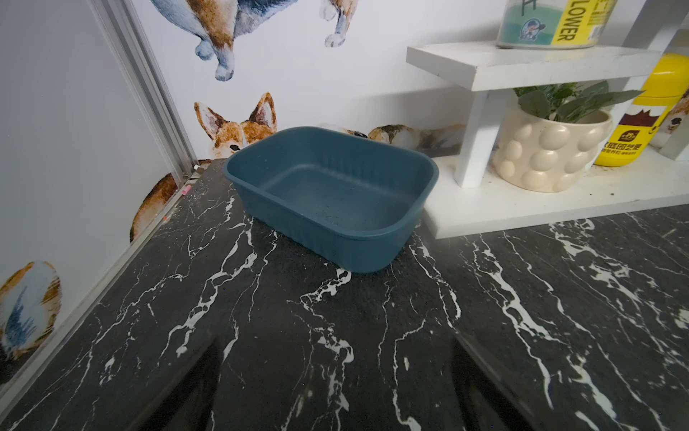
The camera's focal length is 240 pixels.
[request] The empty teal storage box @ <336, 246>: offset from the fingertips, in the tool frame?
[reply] left by 0.1 cm, down by 4.4 cm, forward by 12.6 cm
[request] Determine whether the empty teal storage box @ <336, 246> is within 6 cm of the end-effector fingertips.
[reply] no
